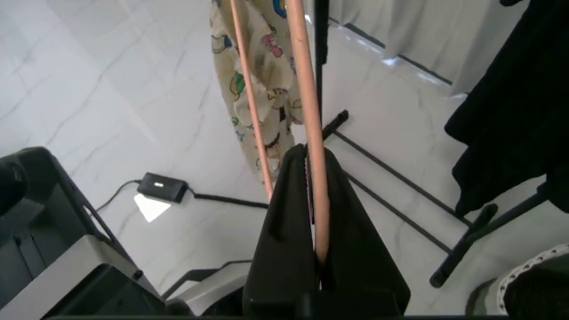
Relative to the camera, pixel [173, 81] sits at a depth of 1.664 m.
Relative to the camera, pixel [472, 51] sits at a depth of 1.219 m.
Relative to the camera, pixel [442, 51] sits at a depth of 1.386 m.
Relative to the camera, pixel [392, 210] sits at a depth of 1.155 m.
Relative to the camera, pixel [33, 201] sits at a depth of 0.395 m.
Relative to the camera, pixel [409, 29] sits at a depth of 1.430 m.
